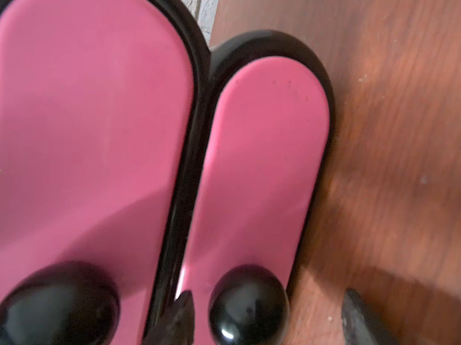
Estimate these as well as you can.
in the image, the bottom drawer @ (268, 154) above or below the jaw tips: above
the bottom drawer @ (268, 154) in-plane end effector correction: left by 1 millimeter and up by 46 millimeters
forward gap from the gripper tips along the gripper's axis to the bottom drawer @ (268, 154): 24 millimeters
